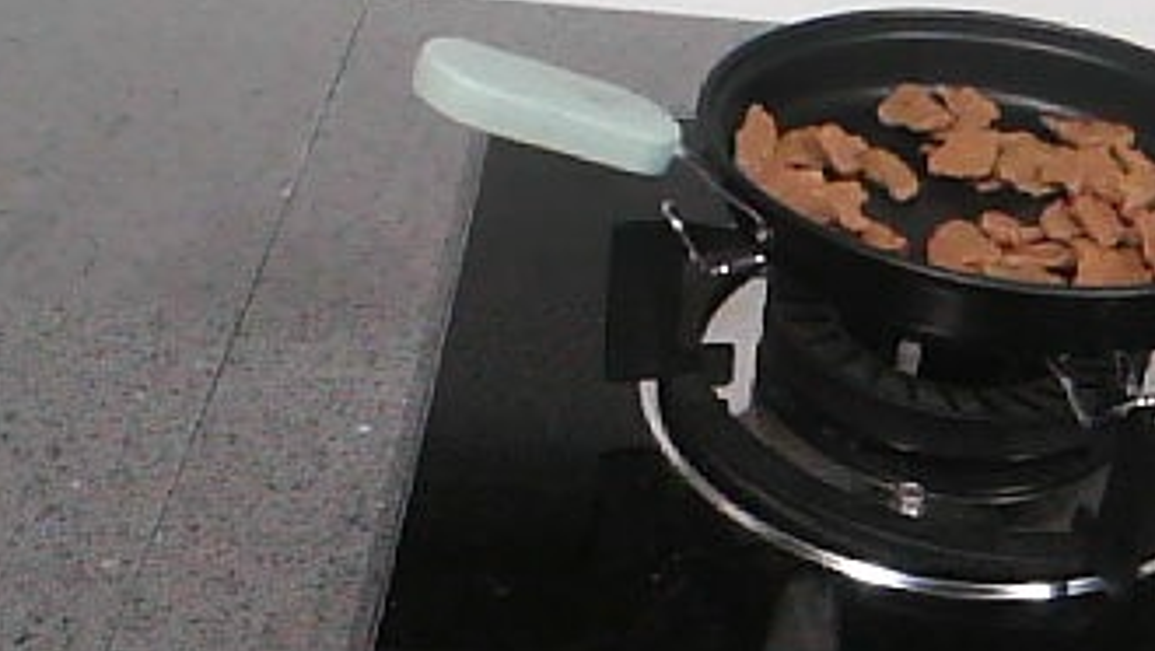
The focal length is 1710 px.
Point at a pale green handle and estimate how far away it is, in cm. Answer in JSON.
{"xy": [512, 96], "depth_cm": 37.9}
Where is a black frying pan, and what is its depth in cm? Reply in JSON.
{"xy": [831, 68], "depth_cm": 50.3}
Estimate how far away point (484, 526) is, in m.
0.442
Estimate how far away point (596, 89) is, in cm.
40.3
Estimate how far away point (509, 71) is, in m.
0.388
